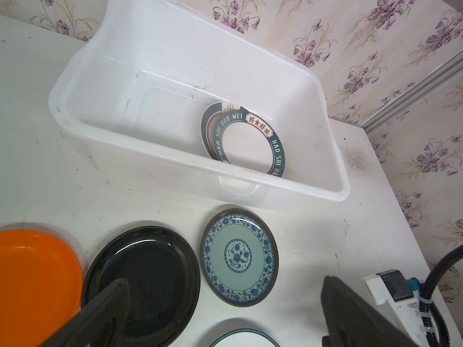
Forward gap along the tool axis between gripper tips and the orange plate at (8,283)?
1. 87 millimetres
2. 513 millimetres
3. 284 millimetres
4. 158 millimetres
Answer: 1.
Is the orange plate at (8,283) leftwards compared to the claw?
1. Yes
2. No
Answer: 1.
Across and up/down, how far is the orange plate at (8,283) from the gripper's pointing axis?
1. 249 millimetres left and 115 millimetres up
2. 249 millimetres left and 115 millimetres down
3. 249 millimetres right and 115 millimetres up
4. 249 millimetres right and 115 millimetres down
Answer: 2.
